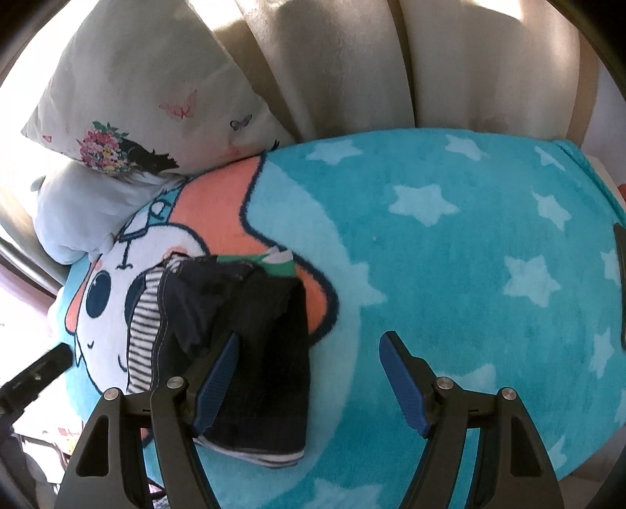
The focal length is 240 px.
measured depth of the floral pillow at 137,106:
15.2 centimeters
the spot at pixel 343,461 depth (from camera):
11.7 centimeters
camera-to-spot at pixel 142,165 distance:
24.0 centimeters
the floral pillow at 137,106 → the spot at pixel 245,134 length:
13.8 centimeters
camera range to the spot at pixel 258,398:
11.8 centimeters
